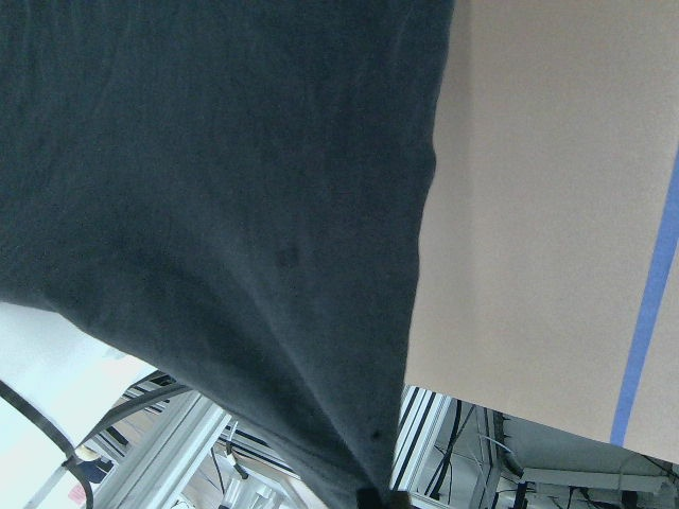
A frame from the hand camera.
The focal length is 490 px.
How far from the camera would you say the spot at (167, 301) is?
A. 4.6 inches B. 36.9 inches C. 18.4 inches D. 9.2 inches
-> D. 9.2 inches
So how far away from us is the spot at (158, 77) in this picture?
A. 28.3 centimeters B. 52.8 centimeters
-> A. 28.3 centimeters
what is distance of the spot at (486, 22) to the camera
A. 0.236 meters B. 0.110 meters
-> A. 0.236 meters
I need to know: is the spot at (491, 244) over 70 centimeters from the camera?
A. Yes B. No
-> B. No
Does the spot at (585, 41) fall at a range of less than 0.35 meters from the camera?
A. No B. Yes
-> B. Yes
